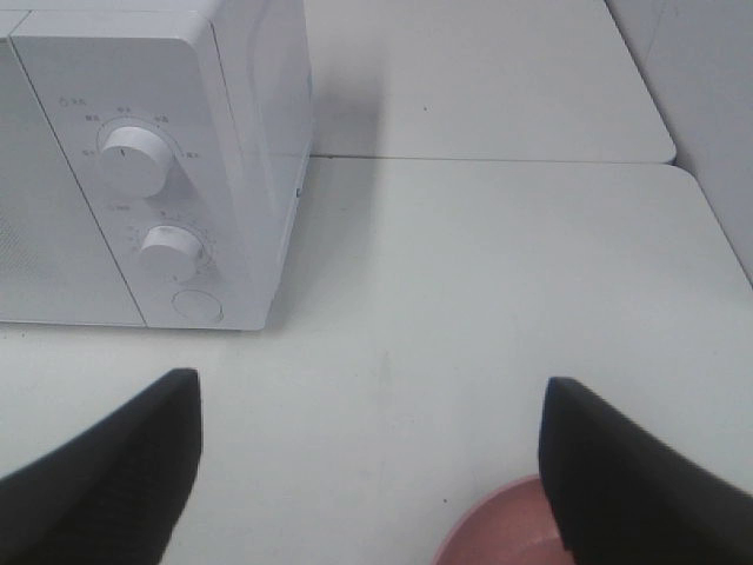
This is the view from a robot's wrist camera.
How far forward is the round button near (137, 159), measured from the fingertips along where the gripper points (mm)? around 217mm
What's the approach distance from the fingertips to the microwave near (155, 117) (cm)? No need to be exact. around 22cm
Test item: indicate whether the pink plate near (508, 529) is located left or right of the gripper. right
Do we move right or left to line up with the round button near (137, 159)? left
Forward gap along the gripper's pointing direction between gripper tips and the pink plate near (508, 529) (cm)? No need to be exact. around 18cm
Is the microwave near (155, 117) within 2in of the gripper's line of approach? no
